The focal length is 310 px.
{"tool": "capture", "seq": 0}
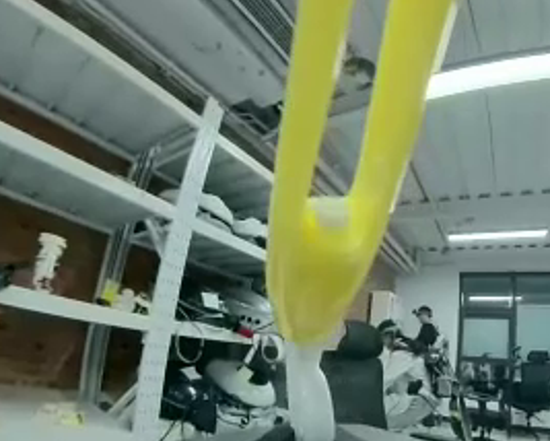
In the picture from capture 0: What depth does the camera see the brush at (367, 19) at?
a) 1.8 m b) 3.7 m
a)
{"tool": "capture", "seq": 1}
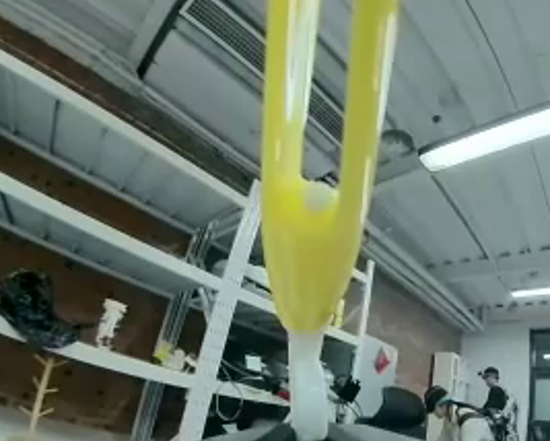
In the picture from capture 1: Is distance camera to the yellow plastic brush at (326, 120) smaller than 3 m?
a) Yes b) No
a)
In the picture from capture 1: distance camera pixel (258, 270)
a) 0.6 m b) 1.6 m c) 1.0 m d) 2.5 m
b)
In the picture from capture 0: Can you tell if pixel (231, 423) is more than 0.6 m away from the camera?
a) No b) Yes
b)
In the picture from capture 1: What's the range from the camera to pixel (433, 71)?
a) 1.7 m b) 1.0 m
a)
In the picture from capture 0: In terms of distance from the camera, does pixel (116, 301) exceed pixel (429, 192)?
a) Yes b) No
b)
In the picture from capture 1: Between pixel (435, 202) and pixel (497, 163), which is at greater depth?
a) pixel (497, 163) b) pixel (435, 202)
b)
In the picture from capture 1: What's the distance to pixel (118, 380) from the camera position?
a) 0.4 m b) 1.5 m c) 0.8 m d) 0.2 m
b)
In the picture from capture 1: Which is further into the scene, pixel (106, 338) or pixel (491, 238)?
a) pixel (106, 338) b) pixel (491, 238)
b)
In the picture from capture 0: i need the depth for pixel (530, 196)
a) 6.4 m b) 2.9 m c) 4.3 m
b)
